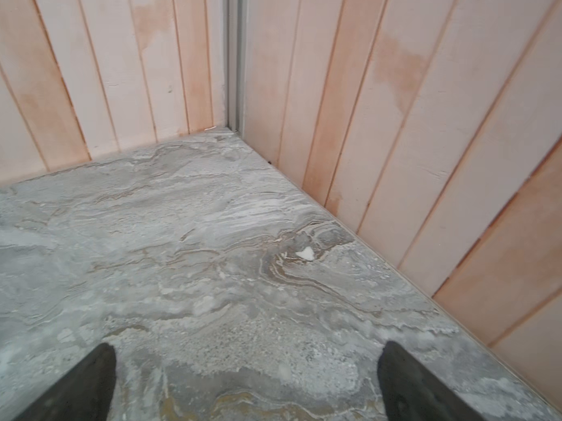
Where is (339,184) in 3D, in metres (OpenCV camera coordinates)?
(0.082, -0.036, 0.403)

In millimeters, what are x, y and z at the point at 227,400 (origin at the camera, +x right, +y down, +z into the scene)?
(-45, 143, 219)

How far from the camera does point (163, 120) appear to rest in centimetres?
45.6

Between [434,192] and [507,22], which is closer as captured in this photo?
[507,22]

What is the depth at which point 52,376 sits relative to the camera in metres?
0.211

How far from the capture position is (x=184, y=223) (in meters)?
0.356

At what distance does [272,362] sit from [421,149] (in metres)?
0.249

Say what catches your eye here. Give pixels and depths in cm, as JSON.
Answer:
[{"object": "bare marble desk", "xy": [171, 259], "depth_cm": 31.0}]

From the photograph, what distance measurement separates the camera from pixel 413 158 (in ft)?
1.027

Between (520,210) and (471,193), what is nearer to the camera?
(520,210)

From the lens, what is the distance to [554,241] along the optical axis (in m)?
0.252

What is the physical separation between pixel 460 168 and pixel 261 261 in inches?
8.72

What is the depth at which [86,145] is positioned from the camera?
405mm

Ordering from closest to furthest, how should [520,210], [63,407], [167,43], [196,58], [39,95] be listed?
[63,407], [520,210], [39,95], [167,43], [196,58]

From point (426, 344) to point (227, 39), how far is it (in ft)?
1.590

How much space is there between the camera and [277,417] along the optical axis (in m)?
0.216

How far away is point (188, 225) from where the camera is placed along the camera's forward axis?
13.91 inches

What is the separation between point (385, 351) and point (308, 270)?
0.739 ft
